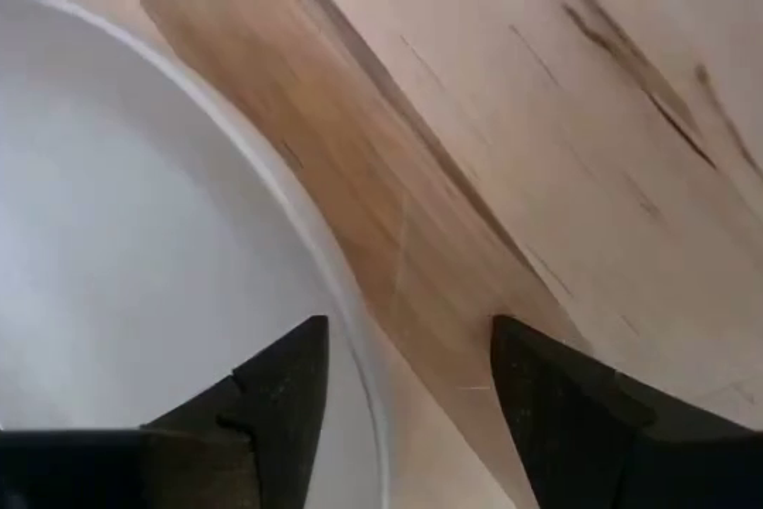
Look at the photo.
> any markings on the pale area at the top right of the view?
dark streaks along the grain
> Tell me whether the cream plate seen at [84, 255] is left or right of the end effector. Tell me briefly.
The cream plate seen at [84, 255] is positioned to the gripper's left.
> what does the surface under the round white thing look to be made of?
It looks like wood.
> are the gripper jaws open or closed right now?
open
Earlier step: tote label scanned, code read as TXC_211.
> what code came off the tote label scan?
TXC_211
